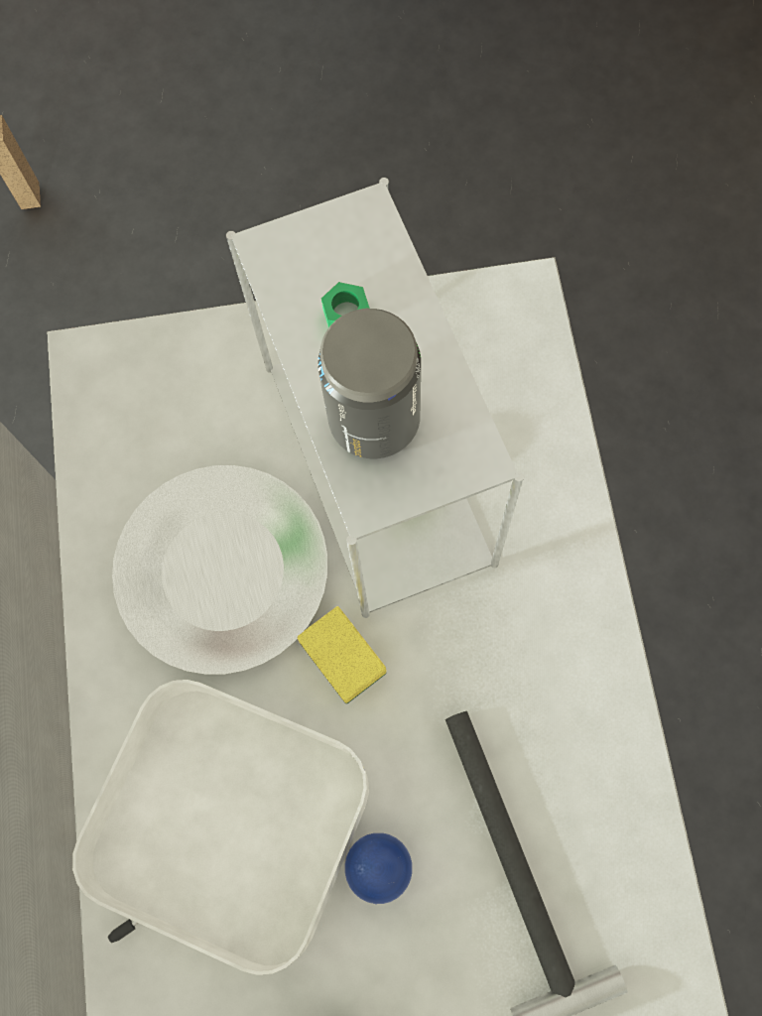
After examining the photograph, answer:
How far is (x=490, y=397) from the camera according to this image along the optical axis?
124.6 centimetres

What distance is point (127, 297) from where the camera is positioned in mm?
2133

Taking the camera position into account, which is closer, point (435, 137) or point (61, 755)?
point (61, 755)

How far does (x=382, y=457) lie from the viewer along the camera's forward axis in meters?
0.914

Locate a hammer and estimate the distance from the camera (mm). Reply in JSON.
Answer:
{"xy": [528, 893], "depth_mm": 1054}

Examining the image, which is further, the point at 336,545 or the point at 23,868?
the point at 23,868

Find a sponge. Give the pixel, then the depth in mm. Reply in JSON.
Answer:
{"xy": [341, 655], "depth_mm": 1126}

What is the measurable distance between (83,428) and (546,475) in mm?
535

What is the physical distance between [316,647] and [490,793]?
23.2 cm

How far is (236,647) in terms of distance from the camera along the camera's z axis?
45.33 inches

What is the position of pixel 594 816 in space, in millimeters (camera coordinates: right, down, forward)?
(218, 314, 1099)

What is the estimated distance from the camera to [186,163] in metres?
2.226

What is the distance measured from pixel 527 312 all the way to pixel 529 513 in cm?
25.1

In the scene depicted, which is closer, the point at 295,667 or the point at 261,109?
the point at 295,667

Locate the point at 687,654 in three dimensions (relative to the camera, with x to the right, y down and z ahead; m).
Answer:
(0.535, 0.256, 1.882)

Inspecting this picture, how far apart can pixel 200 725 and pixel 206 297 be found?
1194mm

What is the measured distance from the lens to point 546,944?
1039 millimetres

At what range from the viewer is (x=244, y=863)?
1.091 meters

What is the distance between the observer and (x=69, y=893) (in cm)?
151.8
